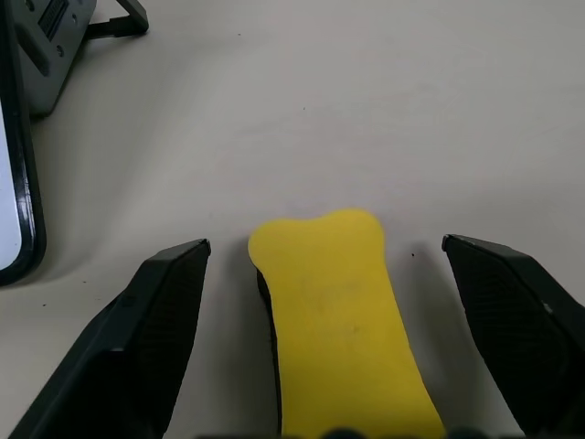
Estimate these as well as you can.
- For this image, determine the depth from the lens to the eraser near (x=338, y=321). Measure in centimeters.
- ~8.8 cm
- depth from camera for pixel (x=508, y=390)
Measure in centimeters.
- ~7.2 cm
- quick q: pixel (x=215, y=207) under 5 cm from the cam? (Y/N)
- N
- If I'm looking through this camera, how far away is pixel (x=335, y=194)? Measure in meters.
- ~0.128 m
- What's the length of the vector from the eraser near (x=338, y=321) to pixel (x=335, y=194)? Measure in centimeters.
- ~5.3 cm
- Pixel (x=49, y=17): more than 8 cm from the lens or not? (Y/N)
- Y
